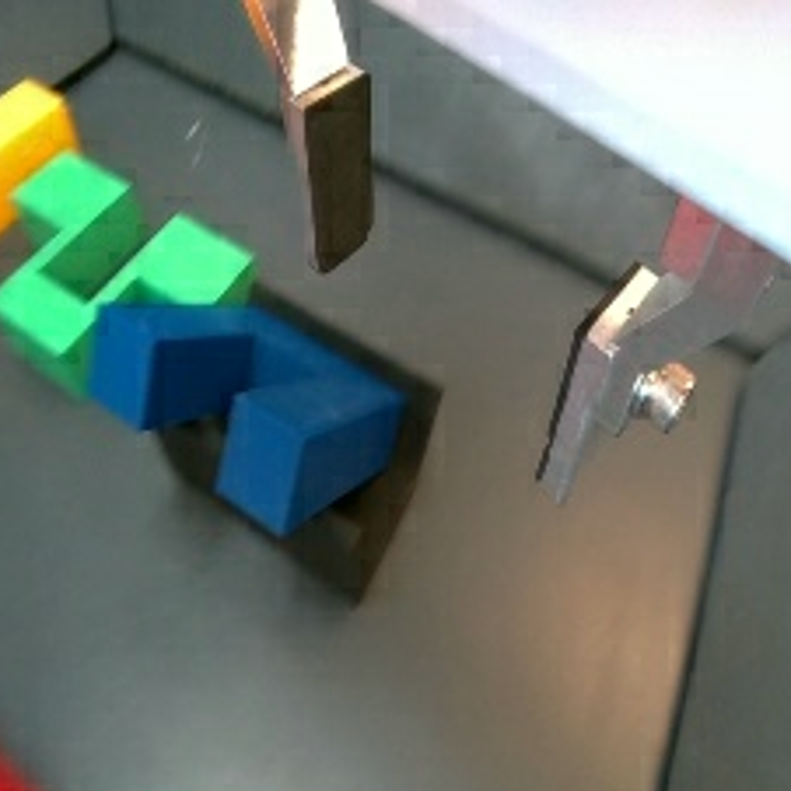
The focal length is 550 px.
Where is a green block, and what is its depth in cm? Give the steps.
Position in the image: (85, 225)
Opposite edges: (56, 379), (142, 227)
Span in the image = √((142 − 56)² + (379 − 227)²) = 175 px
True span ≈ 10.7 cm
Distance from the camera = focal length × true span / span in the image = 550 × 10.7 / 175 = 33.6 cm
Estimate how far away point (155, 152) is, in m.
0.418
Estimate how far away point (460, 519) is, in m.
0.288
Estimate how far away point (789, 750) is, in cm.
20.7
